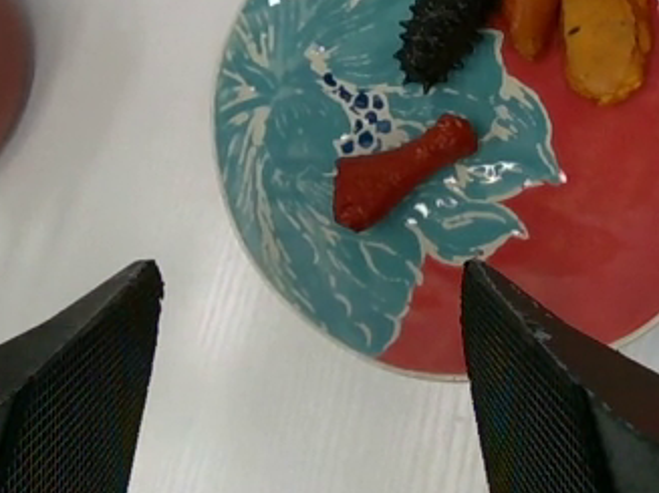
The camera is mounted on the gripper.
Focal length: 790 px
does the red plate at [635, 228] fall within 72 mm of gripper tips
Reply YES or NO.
NO

